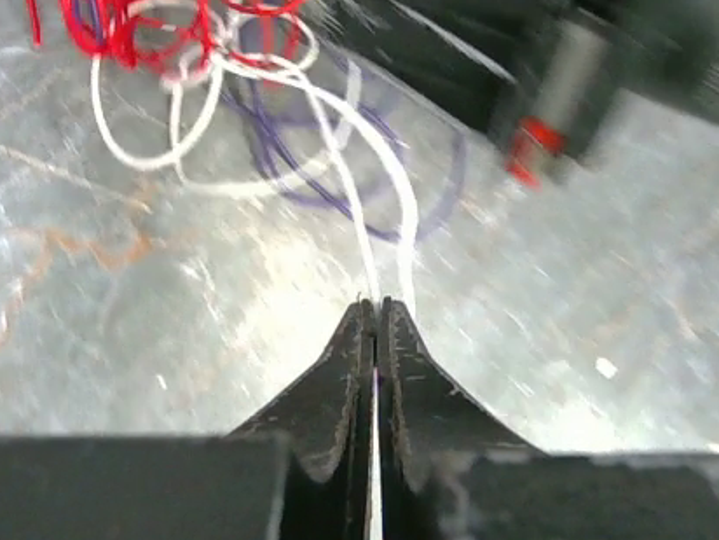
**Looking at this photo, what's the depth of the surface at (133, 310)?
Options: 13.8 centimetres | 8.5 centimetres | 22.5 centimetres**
22.5 centimetres

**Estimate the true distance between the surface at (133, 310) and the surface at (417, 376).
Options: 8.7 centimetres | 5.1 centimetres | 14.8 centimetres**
14.8 centimetres

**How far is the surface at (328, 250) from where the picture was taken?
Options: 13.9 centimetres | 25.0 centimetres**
25.0 centimetres

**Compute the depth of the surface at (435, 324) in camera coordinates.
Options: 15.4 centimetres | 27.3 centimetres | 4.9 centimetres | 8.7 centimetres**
27.3 centimetres

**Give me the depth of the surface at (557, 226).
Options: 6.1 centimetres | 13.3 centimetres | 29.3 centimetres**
29.3 centimetres

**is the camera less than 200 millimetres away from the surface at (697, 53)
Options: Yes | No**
Yes

